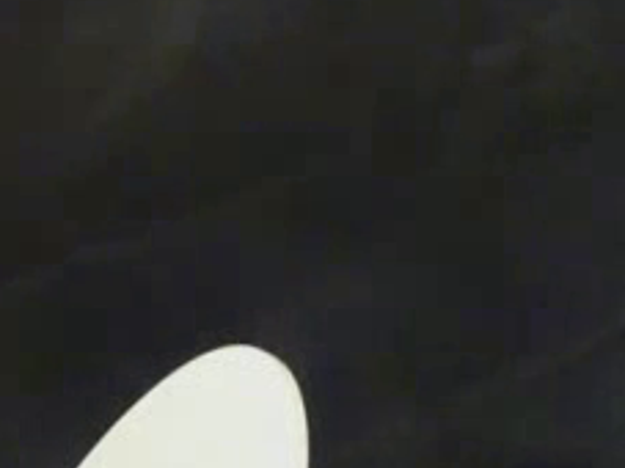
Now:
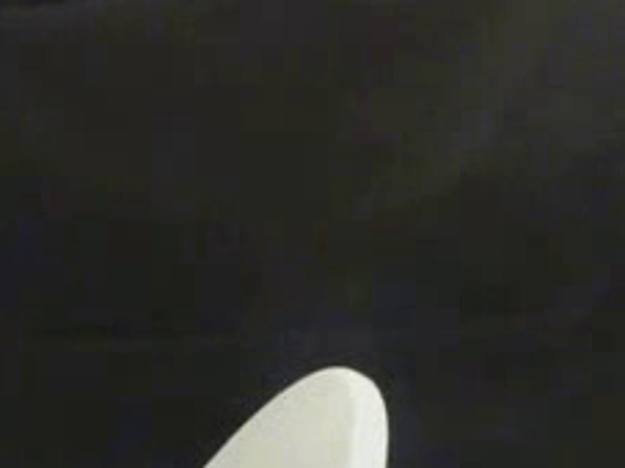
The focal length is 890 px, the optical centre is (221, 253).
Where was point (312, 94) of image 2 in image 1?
[15, 24]
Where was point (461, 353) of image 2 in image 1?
[264, 220]
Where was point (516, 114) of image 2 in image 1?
out of view
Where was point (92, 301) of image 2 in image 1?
out of view
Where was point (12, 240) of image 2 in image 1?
out of view
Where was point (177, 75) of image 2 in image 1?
out of view
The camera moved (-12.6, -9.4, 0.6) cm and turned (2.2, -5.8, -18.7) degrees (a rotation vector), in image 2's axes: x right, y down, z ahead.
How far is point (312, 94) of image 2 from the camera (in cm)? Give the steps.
Same point in image 1: (15, 24)
Lens distortion: too large to triangulate
Depth by eye ≈ 90.1 cm
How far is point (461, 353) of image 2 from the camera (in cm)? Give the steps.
Same point in image 1: (264, 220)
Lens distortion: too large to triangulate
Depth by eye ≈ 95.5 cm
